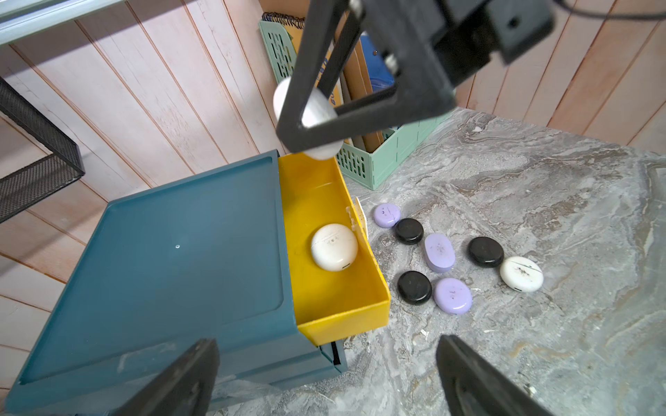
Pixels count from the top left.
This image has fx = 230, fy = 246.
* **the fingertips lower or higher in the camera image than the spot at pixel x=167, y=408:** higher
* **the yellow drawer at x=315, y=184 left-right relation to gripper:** left
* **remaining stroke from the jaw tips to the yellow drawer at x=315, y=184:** 7.8 in
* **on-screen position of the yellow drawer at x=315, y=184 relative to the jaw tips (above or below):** above
